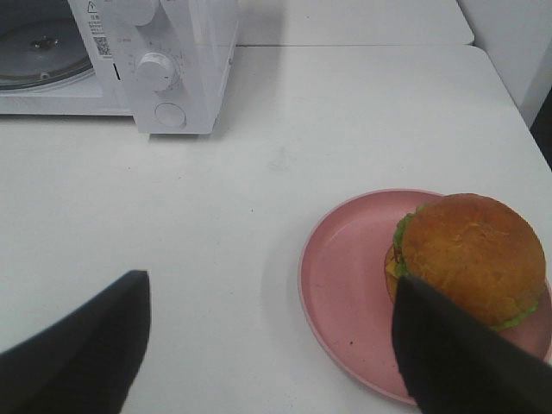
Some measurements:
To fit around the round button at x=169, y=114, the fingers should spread 34 mm.
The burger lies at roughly 312 mm from the camera.
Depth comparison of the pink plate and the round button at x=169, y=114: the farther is the round button.
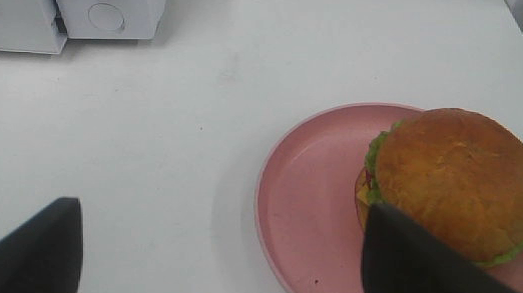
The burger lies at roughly 312 mm from the camera.
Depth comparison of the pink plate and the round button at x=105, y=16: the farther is the round button.
